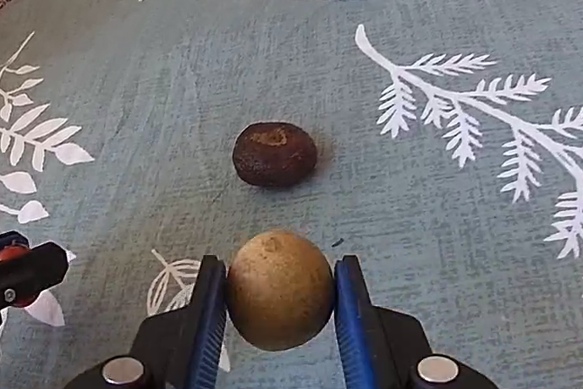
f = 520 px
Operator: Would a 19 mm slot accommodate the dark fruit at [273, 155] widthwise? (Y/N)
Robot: N
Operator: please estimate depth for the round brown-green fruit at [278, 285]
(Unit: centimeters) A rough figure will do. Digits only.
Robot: 11
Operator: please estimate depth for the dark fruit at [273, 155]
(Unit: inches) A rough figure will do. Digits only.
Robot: 10
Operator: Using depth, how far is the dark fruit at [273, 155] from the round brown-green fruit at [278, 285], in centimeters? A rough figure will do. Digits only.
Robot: 14
